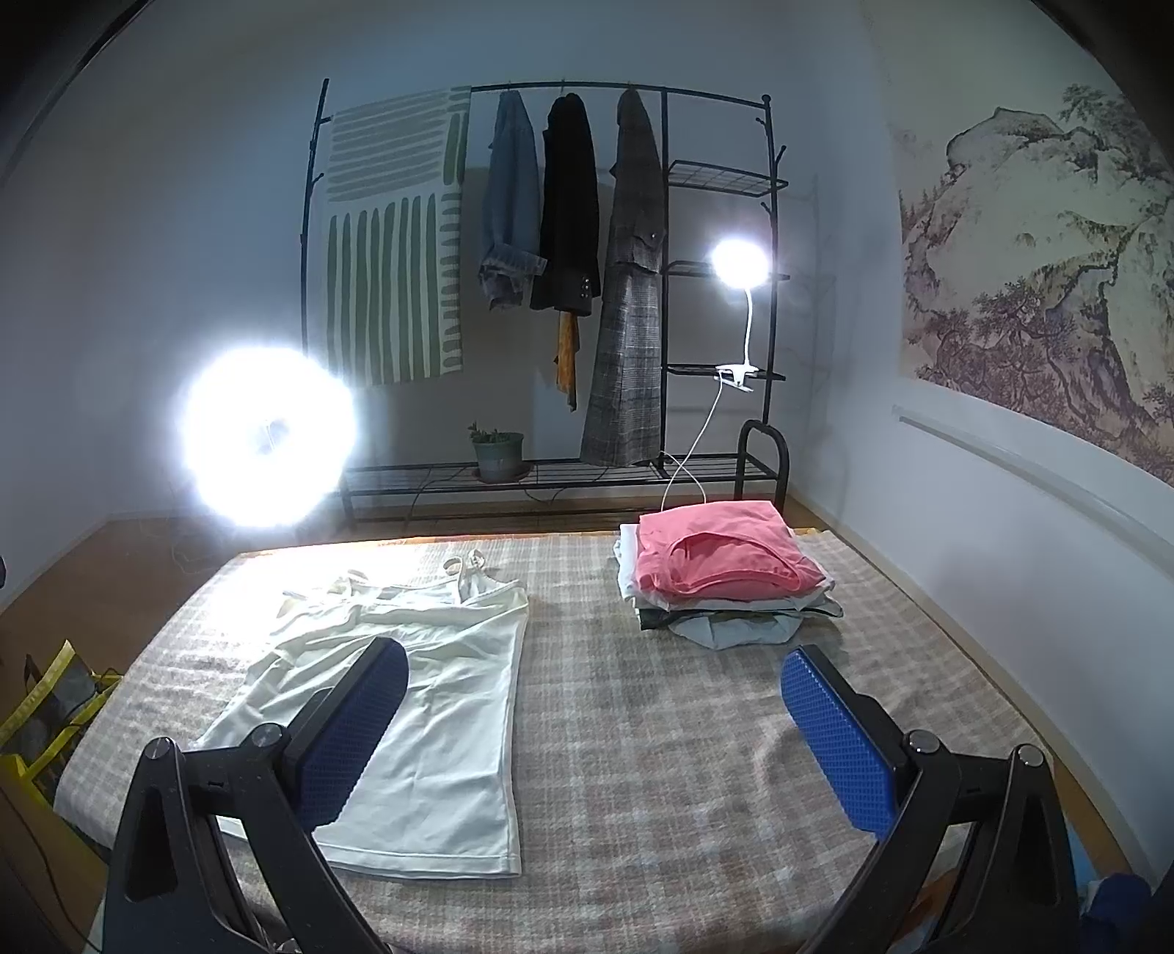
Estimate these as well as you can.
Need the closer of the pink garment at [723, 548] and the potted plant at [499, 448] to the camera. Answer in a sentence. Checking the pink garment at [723, 548] against the potted plant at [499, 448], the one with less depth is the pink garment.
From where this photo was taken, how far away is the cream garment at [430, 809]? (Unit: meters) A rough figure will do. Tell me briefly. The depth of the cream garment at [430, 809] is 0.30 meters.
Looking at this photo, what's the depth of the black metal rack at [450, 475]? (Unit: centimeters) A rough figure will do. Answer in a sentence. The depth of the black metal rack at [450, 475] is 137 centimeters.
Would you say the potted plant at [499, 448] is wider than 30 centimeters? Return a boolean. False
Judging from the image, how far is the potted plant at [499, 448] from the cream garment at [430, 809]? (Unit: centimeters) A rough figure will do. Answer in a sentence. The direct distance between the potted plant at [499, 448] and the cream garment at [430, 809] works out to 106 centimeters.
